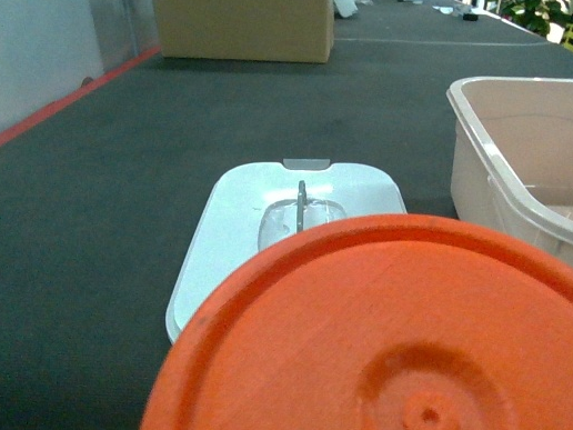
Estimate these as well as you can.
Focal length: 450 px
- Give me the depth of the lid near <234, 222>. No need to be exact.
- 51 centimetres
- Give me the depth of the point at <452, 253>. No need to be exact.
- 9 centimetres
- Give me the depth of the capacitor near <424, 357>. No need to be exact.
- 8 centimetres
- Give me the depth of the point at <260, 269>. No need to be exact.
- 9 centimetres
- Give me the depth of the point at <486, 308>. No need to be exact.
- 8 centimetres
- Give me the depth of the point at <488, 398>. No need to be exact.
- 7 centimetres
